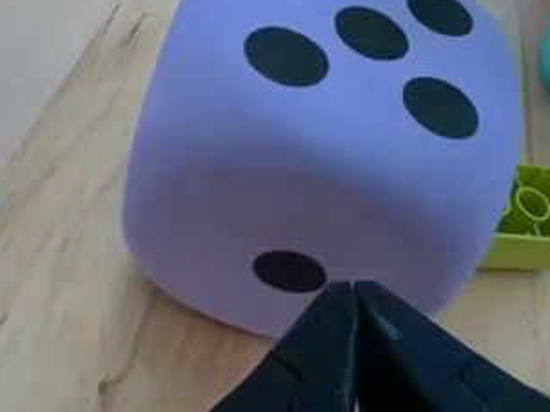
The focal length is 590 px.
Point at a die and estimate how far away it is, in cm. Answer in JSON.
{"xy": [327, 138], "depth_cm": 10.6}
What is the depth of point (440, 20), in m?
0.14
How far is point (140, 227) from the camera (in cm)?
12.8
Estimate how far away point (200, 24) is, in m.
0.11
